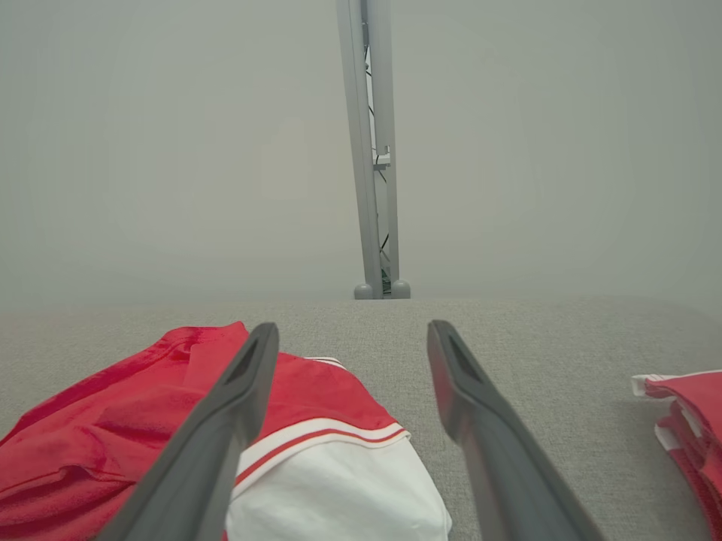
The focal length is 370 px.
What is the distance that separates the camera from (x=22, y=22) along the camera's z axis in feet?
1.991

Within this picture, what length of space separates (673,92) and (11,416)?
0.930 m

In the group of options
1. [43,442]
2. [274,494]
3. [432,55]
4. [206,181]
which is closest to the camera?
[274,494]

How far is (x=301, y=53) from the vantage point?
609 millimetres

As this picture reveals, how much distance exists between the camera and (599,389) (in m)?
0.293

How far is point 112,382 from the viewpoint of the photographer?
0.312 m

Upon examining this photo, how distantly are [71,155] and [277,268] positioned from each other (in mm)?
445

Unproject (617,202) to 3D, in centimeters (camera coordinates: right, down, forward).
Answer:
(44.4, -11.7, 65.9)

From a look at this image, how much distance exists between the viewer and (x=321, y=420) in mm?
214

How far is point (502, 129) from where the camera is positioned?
2.066 ft

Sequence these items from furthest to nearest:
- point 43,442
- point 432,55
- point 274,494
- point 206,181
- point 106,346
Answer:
1. point 206,181
2. point 432,55
3. point 106,346
4. point 43,442
5. point 274,494

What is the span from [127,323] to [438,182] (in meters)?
0.539

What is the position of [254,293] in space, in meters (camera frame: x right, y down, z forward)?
(-0.236, 0.051, 0.807)

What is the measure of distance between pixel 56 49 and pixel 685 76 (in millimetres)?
1009

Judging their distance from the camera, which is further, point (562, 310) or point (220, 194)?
point (220, 194)

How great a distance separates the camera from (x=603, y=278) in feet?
2.371

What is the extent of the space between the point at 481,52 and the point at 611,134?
24.7cm

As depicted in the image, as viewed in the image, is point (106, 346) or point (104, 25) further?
point (104, 25)

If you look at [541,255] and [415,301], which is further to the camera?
[541,255]

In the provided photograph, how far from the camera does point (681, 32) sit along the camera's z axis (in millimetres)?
545

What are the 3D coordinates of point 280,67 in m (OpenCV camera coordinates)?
(-0.132, -0.328, 0.619)

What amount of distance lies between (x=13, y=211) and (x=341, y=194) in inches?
27.79

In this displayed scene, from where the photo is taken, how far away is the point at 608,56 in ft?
1.867
